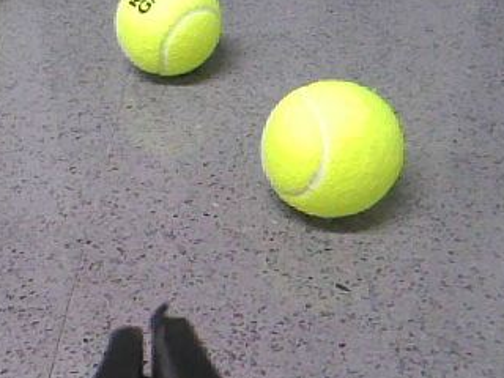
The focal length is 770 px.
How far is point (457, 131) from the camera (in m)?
0.439
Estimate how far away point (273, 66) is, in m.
0.510
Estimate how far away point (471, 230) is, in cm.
37.4
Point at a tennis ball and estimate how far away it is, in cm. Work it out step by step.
Pixel: (334, 144)
Edge pixels: (262, 148), (403, 148)
Apparent span = 403 - 262 = 141 px
Physical span: about 6.5 cm
Distance from the camera = focal length * physical span / apparent span = 770 * 6.5 / 141 = 35.5 cm
